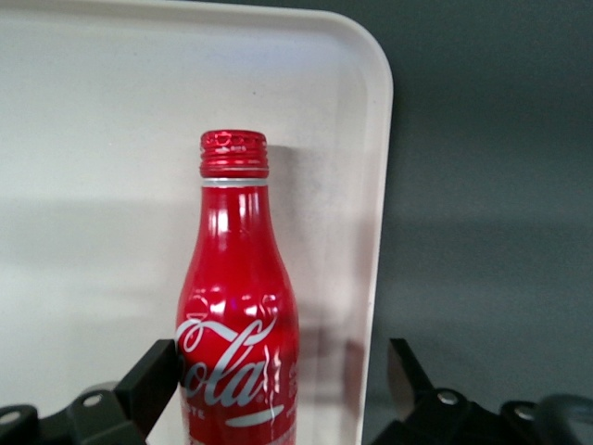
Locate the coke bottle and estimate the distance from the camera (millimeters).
x=236, y=314, 128 mm
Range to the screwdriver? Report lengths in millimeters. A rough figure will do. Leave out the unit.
not visible
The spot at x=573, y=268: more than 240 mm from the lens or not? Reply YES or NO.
NO
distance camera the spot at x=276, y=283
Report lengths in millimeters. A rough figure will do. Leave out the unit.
137
